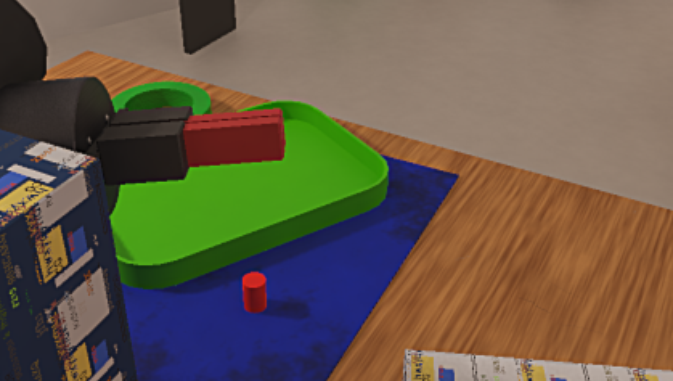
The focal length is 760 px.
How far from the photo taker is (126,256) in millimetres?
633

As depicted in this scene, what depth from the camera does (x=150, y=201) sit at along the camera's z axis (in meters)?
0.70

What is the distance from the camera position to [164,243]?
2.125 feet

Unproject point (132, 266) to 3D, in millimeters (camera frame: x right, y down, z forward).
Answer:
(-161, 59, 593)

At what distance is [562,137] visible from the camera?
227.7 centimetres

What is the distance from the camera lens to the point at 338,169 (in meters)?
0.75

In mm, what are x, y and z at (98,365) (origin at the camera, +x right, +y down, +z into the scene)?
(-110, 80, 349)

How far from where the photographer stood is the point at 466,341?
570 millimetres

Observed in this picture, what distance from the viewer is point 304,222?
25.89 inches

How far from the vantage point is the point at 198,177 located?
2.405 feet

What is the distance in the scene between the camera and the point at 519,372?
0.48 metres
